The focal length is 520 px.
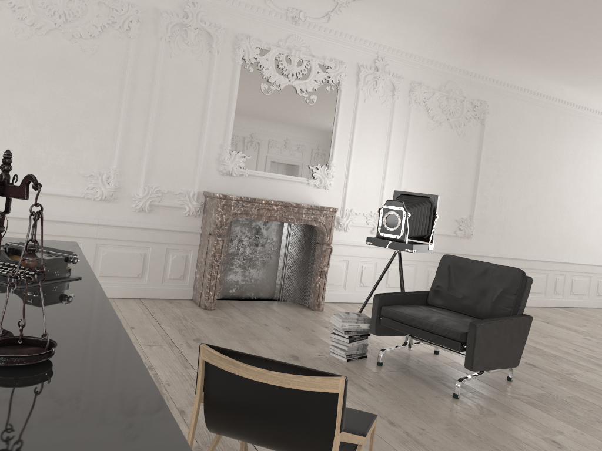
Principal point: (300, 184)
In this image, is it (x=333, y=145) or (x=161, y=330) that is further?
(x=333, y=145)

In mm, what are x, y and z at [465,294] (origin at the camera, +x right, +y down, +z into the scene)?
(1455, 980, 4603)

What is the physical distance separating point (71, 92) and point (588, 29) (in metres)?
6.03

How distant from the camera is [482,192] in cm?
794

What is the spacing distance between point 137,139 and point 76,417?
4.86 meters

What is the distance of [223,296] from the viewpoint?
20.3 feet

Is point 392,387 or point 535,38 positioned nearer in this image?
point 392,387

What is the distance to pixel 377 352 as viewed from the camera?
4.76m

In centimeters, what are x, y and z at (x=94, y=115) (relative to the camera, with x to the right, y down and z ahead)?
(-212, -71, 534)

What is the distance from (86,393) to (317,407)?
3.02 feet

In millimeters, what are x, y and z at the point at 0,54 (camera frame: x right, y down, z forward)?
(-2853, -1228, 4941)

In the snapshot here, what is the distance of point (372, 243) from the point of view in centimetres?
518

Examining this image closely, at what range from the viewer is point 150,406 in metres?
1.06

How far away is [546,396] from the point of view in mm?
4150

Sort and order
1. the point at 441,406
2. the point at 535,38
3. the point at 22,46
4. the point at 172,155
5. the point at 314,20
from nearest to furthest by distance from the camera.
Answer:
the point at 441,406 → the point at 22,46 → the point at 172,155 → the point at 314,20 → the point at 535,38

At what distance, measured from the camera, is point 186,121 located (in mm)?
5790

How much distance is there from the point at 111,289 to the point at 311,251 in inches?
91.3

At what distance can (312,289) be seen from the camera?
245 inches

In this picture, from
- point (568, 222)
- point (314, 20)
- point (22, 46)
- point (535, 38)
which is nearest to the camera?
point (22, 46)

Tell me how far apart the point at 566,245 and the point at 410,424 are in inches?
269

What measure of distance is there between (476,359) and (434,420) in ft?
2.04

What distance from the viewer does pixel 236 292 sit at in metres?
6.27

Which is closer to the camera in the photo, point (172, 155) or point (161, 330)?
point (161, 330)
